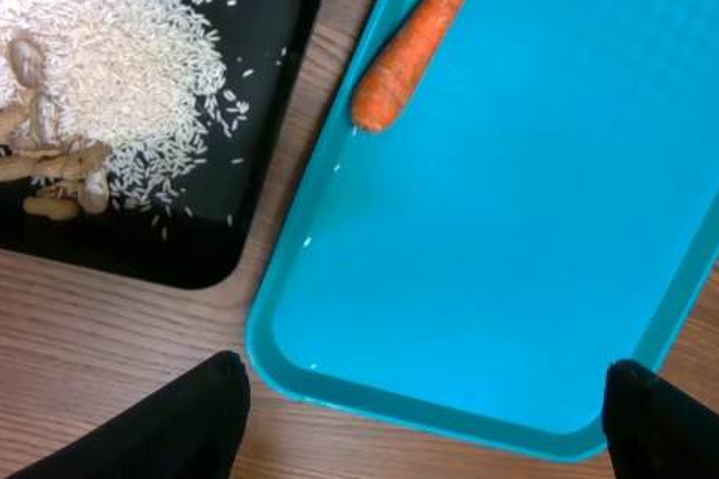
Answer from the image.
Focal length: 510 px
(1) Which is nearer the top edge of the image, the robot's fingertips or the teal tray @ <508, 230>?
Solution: The teal tray @ <508, 230> is nearer the top of the image than the robot's fingertips.
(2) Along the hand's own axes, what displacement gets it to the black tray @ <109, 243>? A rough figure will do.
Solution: You'd move 0.18 meters left, 0.07 meters down and 0.17 meters forward.
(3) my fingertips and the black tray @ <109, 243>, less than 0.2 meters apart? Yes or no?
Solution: No.
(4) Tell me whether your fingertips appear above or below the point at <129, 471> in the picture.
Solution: In the picture, the fingertips are above the point at <129, 471>.
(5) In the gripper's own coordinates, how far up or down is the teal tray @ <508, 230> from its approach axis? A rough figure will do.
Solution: The gripper's vertical error to the teal tray @ <508, 230>, expressed in its own frame, is 0.10 meters down.
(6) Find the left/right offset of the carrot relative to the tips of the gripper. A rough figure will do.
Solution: It comes to 0.02 meters left.
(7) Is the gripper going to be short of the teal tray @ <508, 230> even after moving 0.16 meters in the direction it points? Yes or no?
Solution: Yes.
